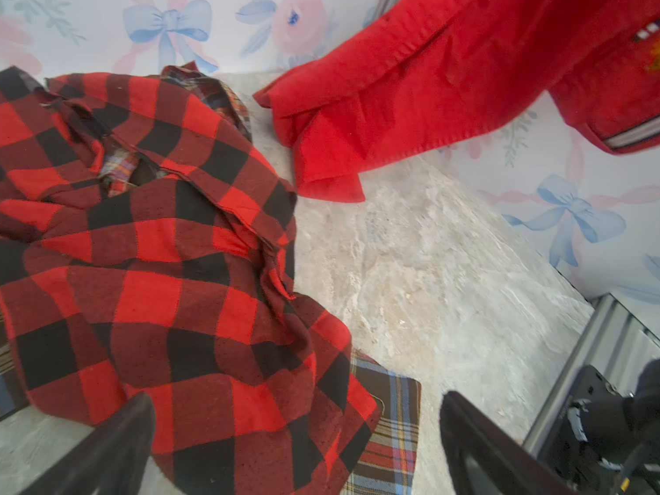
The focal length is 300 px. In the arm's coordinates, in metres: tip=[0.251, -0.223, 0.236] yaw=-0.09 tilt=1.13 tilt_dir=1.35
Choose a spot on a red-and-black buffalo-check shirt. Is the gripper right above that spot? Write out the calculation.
Red-and-black buffalo-check shirt: at (147, 298)
Spot straight below the gripper: (242, 443)
Gap right in the image ≈ -0.079 m
Gap up in the image ≈ 0.081 m
Image right, in the arm's axes = (cos(yaw), sin(yaw)) = (cos(-0.09), sin(-0.09)) = (0.996, -0.090)
Image up, in the arm's axes = (-sin(yaw), cos(yaw)) = (0.090, 0.996)
Move = gap right × image right + gap up × image up = -0.079 × (0.996, -0.090) + 0.081 × (0.090, 0.996) = (-0.071, 0.088) m
New position = tip + move = (0.251, -0.223) + (-0.071, 0.088) = (0.180, -0.135) m
Distance to move = √((-0.071)² + 0.088²) = 0.113 m
Lined up (within 0.02 m)? 0.113 ≥ 0.02, so no
